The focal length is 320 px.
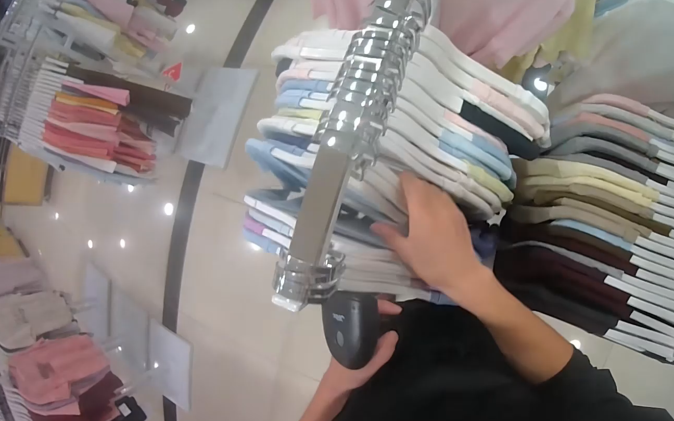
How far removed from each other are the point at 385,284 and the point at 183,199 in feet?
6.099

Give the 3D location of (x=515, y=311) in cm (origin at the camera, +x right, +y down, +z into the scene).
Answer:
(20.2, 11.6, 31.4)

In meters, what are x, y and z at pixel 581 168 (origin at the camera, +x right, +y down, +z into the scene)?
(0.348, -0.068, 0.366)

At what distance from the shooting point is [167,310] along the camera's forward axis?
1.863 metres

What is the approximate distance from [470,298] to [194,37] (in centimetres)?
228.4

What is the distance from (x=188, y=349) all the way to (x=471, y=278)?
1.956 meters

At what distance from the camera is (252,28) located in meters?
1.707

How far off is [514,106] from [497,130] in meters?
0.048

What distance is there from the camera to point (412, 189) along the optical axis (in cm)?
33.6

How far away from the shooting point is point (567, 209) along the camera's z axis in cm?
37.3

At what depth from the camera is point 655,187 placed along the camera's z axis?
27.8 cm

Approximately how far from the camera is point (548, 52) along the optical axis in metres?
0.412

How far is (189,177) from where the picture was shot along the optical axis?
1868mm

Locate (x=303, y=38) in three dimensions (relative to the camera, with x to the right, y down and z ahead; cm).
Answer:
(-6.4, -27.2, 46.0)

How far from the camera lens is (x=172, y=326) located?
1.827 meters

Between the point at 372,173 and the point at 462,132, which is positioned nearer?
the point at 372,173

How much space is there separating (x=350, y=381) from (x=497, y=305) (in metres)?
0.198

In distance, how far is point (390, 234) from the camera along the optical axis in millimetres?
375

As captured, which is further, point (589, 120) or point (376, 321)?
point (589, 120)

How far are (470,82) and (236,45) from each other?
1784mm
